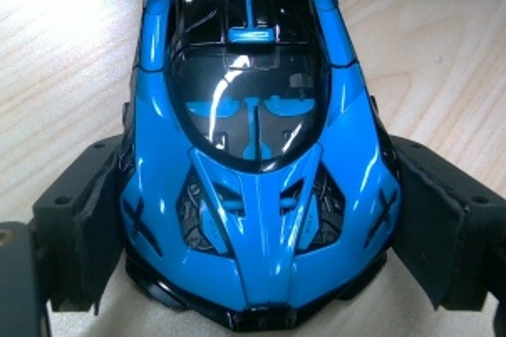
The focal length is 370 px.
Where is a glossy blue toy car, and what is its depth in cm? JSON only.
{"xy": [260, 202], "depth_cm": 7.5}
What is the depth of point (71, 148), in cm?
11.7
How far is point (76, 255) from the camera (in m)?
0.064
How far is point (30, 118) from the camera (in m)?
0.123
